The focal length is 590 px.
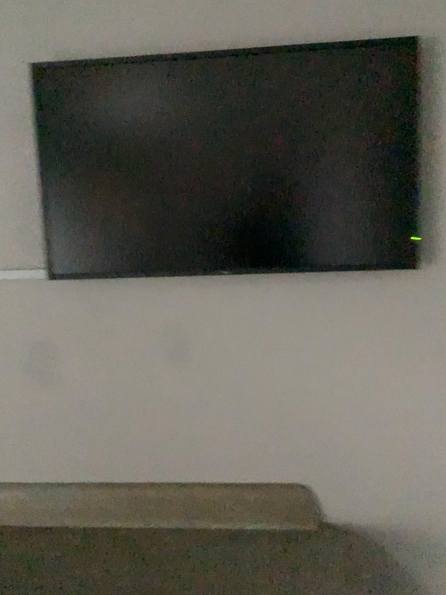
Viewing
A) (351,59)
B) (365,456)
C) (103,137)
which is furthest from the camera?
(365,456)

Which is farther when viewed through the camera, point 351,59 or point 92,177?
point 92,177

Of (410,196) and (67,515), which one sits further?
(67,515)

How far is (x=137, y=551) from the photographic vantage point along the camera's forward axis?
2.10 meters

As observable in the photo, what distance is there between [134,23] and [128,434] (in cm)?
146

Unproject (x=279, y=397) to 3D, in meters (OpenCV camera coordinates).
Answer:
(0.20, 0.36, 2.15)

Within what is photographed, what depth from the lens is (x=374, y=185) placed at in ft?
6.22

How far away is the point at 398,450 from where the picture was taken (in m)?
2.13

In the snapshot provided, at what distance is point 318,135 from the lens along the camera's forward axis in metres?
1.89

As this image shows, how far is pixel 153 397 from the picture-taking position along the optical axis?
2205 millimetres

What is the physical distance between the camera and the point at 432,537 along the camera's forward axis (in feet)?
7.11

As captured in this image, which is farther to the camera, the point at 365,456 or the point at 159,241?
the point at 365,456

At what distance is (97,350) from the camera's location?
2196 millimetres

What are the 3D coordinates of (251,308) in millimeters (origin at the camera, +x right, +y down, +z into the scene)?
(100, 38, 2105)

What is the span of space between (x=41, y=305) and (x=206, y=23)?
115 cm

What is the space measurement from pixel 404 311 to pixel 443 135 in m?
0.60

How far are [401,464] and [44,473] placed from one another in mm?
1324

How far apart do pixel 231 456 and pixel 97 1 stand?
1.67 m

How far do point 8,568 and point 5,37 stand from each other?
5.92 feet

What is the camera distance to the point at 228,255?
6.50ft

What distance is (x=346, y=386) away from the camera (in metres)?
2.11

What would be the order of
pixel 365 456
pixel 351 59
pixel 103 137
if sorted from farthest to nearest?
pixel 365 456, pixel 103 137, pixel 351 59

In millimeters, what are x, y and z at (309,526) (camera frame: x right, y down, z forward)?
(313, 823, 2190)
